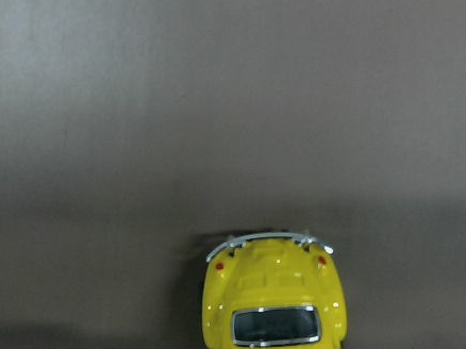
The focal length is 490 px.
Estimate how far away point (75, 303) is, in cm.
17.8
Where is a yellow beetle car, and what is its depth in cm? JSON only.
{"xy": [273, 304], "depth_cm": 14.1}
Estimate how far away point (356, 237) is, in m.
0.172
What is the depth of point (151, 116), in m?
0.166
